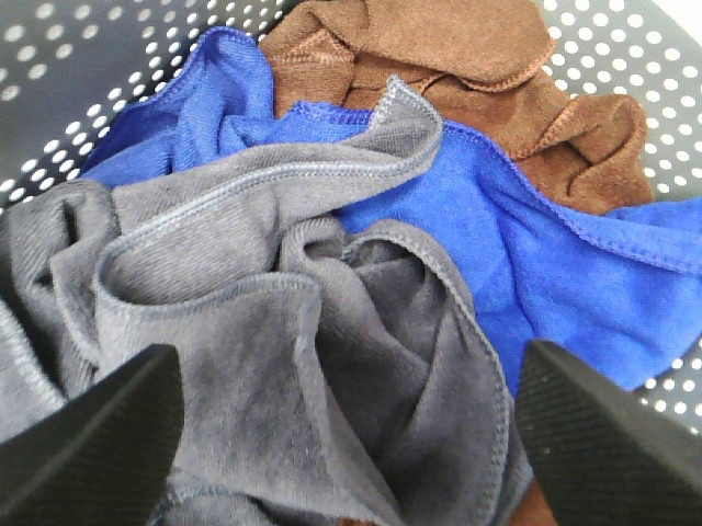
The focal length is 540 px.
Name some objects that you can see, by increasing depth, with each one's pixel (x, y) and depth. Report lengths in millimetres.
- gray perforated basket: [67, 67]; 176 mm
- gray cloth: [330, 375]; 198 mm
- blue cloth: [621, 289]; 229 mm
- brown cloth: [479, 63]; 247 mm

